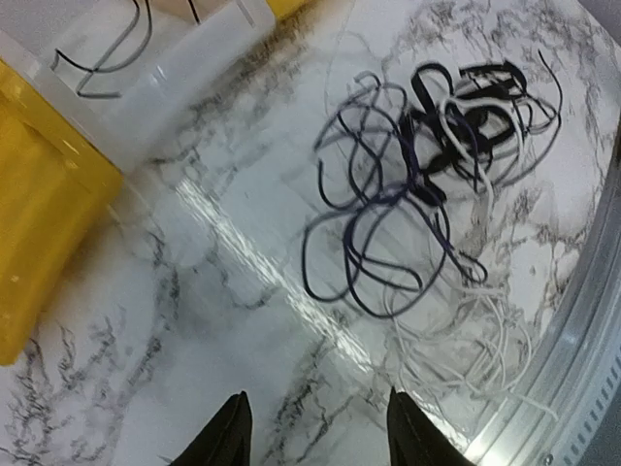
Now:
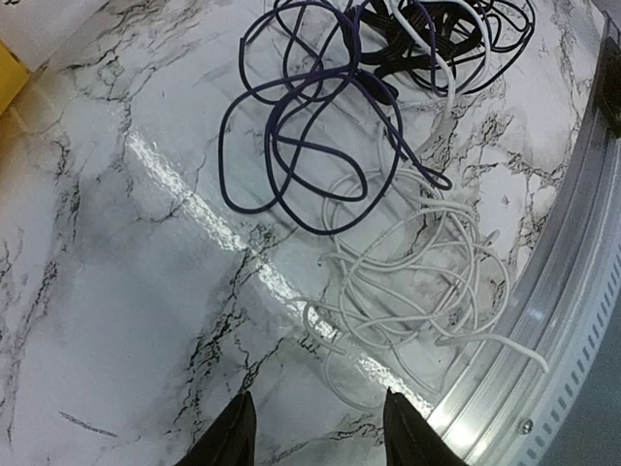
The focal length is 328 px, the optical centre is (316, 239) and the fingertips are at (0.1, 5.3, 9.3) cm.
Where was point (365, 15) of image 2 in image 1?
[416, 114]
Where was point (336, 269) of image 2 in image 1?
[394, 343]
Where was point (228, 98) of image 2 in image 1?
[304, 200]
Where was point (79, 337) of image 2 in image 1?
[180, 399]
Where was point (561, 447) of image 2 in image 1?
out of view
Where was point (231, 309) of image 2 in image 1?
[312, 375]
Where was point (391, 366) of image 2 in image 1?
[435, 415]
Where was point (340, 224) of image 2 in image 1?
[398, 306]
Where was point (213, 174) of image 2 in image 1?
[296, 269]
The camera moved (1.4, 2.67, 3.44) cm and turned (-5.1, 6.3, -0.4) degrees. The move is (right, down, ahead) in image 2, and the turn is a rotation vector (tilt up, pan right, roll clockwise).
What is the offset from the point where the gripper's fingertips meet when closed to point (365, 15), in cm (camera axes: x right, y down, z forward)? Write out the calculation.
Match in image 1: (416, 114)
Lens distortion: too large to triangulate
Estimated depth: about 14.0 cm
Right of the camera: about 2.5 cm
Down from the camera: about -11.5 cm
Offset = (right, down, depth) - fingertips = (2.5, -11.5, 14.0) - (0.1, 5.3, 9.3) = (2.4, -16.8, 4.7) cm
Between the fingers? no
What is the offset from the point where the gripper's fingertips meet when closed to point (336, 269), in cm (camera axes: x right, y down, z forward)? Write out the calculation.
Match in image 1: (394, 343)
Lens distortion: too large to triangulate
Estimated depth: about 13.7 cm
Right of the camera = (x - centre x) * depth / focal length = (336 - 316) * 13.7 / 328 = 0.8 cm
Down from the camera = (y - centre y) * depth / focal length = (269 - 239) * 13.7 / 328 = 1.3 cm
Offset = (right, down, depth) - fingertips = (0.8, 1.3, 13.7) - (0.1, 5.3, 9.3) = (0.7, -4.0, 4.4) cm
Between the fingers? no
